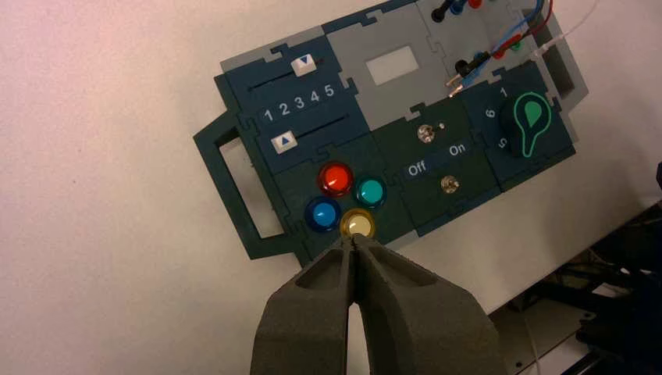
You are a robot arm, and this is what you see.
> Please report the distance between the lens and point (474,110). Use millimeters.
About 336 millimeters.
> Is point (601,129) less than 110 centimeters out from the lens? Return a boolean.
True
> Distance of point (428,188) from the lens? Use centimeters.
About 32.3 centimeters.
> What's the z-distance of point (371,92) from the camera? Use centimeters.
About 31.9 centimeters.
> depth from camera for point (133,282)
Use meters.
About 0.351 meters.
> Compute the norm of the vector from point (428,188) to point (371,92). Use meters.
About 0.106 meters.
